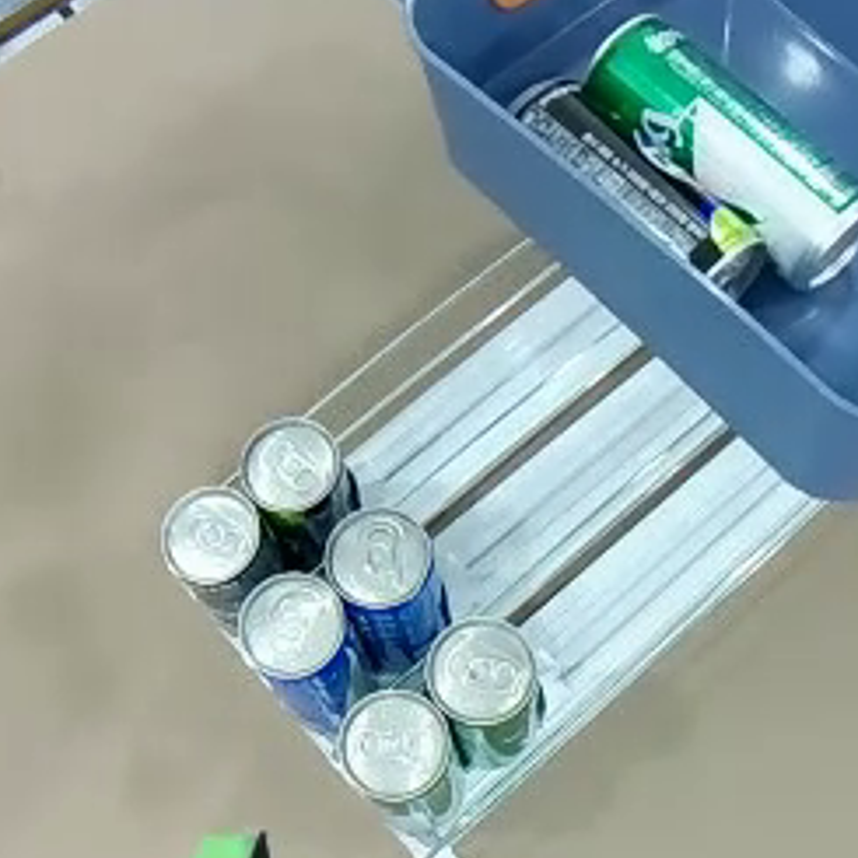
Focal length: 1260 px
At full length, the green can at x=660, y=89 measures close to 14cm.
